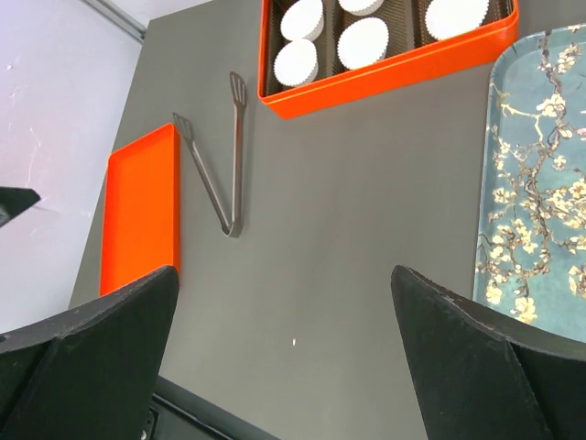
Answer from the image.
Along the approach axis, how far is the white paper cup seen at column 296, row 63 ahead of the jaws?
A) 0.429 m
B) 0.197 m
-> A)
